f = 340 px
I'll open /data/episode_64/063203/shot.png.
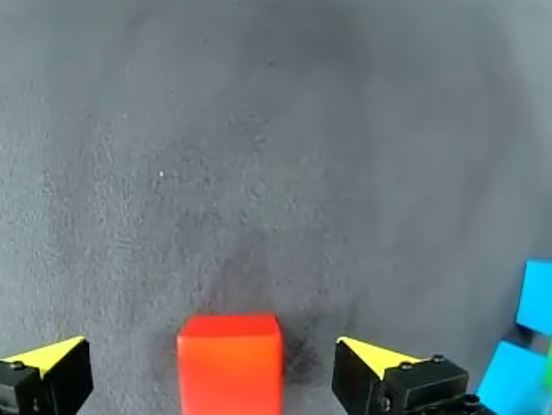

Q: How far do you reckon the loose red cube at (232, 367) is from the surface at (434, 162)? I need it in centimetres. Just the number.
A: 10.8
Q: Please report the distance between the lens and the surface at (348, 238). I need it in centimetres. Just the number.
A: 12.2
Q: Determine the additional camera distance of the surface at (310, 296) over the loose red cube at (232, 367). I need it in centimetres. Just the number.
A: 3.3
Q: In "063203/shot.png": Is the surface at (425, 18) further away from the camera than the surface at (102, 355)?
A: Yes.
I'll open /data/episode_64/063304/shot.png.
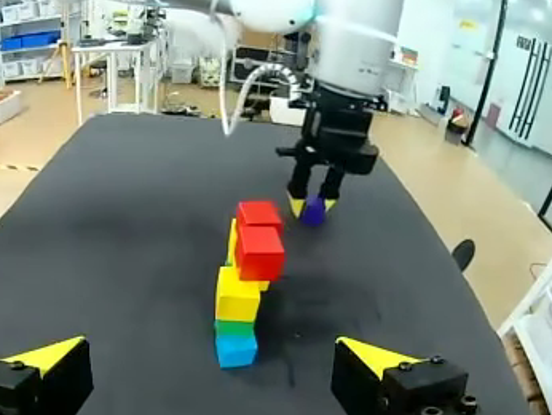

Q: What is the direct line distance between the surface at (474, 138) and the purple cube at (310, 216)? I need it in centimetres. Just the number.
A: 453.6
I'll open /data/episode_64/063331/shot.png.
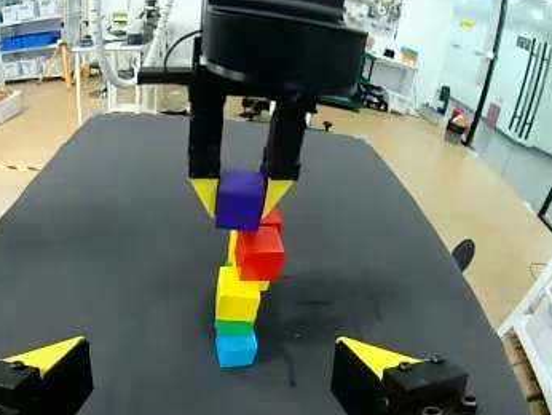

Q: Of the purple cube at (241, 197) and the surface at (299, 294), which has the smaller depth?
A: purple cube at (241, 197)
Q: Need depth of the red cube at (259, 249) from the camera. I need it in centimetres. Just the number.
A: 23.8
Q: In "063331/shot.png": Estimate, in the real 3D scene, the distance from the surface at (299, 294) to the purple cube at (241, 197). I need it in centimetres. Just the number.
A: 18.7
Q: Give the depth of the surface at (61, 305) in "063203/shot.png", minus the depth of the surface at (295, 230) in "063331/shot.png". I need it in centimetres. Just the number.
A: -35.5
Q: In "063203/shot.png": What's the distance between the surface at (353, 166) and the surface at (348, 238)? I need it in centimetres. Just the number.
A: 2.7
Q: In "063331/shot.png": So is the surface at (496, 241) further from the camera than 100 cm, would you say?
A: Yes.
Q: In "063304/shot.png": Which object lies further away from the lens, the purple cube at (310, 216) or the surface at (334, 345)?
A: purple cube at (310, 216)
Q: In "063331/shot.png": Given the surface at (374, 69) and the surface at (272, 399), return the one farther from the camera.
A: surface at (374, 69)
